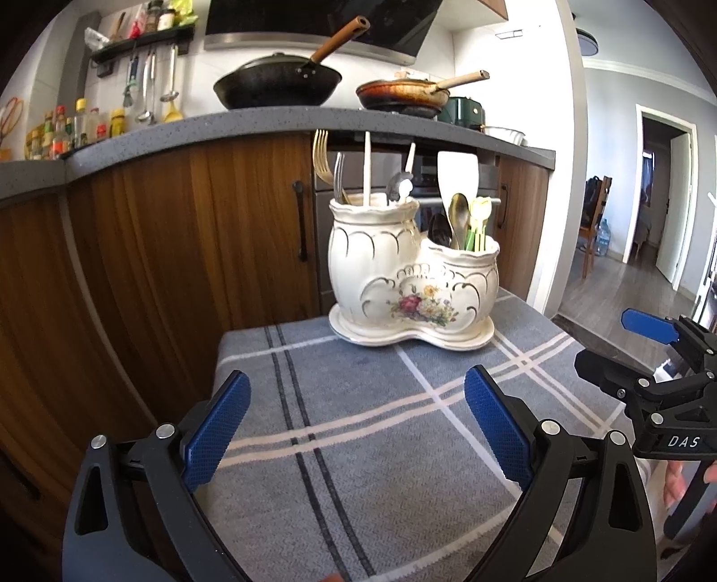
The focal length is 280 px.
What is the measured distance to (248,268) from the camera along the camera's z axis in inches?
18.77

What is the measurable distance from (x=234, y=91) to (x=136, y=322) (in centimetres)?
57.0

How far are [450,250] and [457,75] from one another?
1497 mm

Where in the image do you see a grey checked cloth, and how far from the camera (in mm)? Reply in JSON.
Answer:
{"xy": [359, 403], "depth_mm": 228}

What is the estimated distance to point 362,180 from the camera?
0.52 m

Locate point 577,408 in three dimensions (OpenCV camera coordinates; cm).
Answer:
(21.7, 11.1, 19.1)

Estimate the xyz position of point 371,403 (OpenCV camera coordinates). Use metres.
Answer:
(0.011, 0.094, 0.228)

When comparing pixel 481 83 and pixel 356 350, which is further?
pixel 481 83

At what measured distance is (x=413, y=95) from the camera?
659 mm

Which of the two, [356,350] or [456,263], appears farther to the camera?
[356,350]

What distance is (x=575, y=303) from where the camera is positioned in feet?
4.44

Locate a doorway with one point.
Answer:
(663, 197)

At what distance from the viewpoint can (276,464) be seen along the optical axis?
17.1cm

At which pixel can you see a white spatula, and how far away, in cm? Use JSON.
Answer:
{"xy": [456, 177], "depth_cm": 28.4}

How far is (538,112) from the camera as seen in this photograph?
795 millimetres

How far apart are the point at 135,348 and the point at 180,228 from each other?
0.851 ft

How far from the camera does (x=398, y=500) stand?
146 mm

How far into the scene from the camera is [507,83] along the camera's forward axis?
852 mm

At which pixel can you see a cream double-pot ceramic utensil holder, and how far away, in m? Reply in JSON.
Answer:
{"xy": [412, 278], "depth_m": 0.245}

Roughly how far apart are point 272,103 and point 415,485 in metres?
0.76
